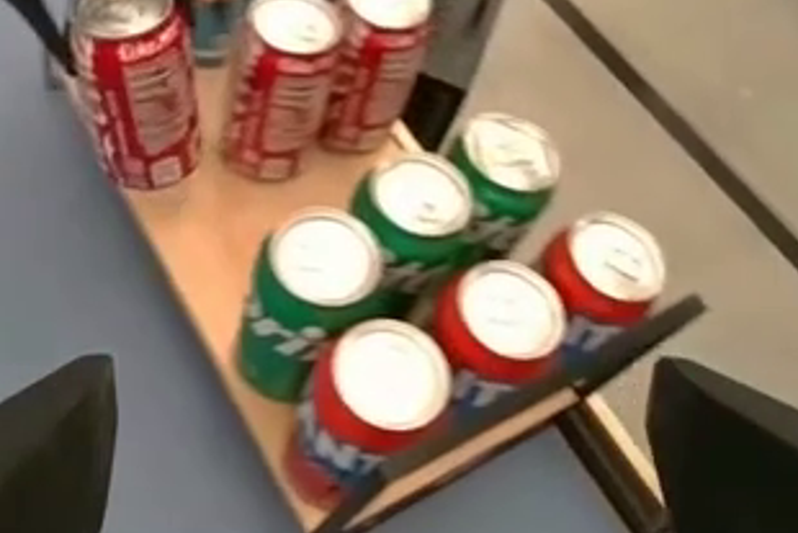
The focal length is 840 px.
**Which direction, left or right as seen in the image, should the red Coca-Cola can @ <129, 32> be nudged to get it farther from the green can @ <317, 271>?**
left

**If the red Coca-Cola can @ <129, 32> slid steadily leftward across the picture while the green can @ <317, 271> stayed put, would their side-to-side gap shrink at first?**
no

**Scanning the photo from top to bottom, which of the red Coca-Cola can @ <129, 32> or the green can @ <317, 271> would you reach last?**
the green can

